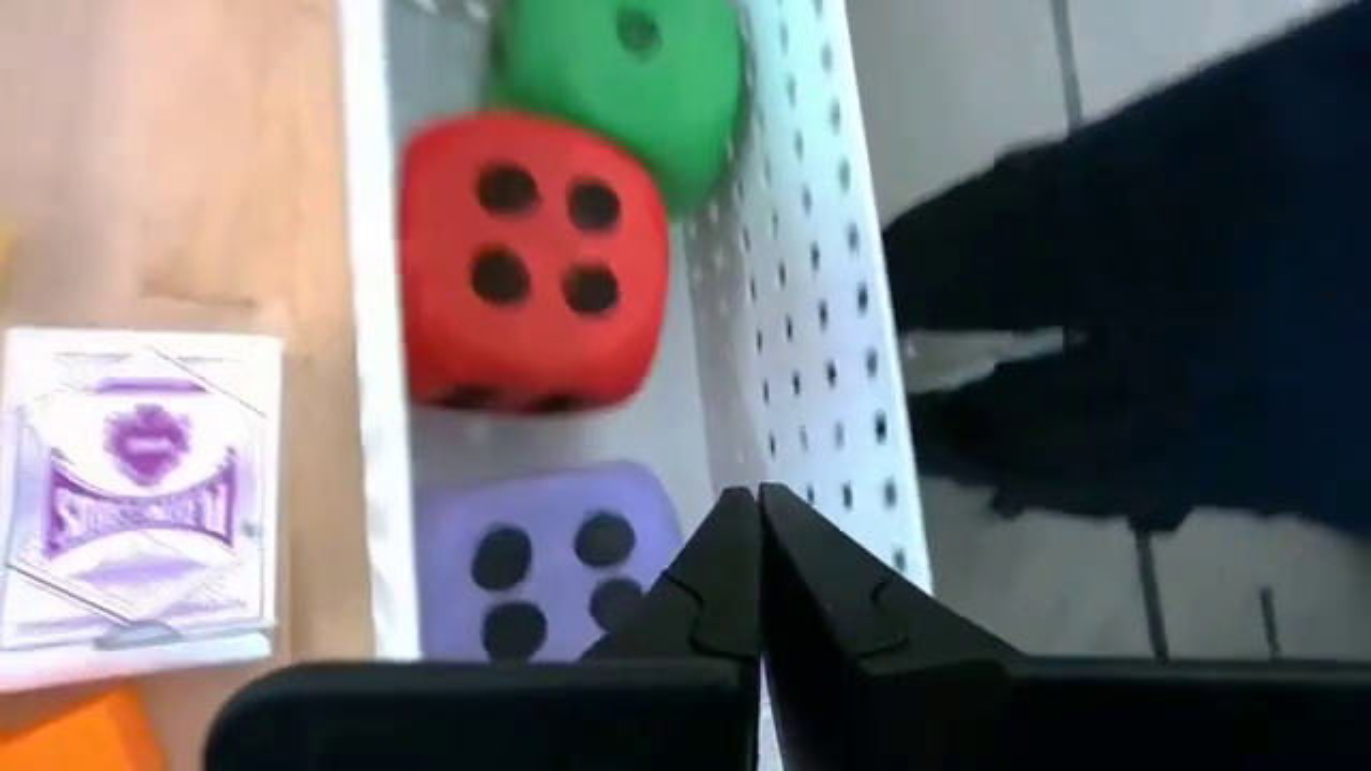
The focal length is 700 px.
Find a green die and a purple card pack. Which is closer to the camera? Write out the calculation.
Green die: pixel (622, 76), depth ~ 22.3 cm
Purple card pack: pixel (140, 515), depth ~ 20.0 cm
Depths: 20.0 < 22.3
Answer: purple card pack
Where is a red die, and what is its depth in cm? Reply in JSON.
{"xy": [523, 255], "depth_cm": 19.5}
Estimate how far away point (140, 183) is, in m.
0.23
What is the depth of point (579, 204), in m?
0.21
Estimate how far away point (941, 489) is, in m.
1.53
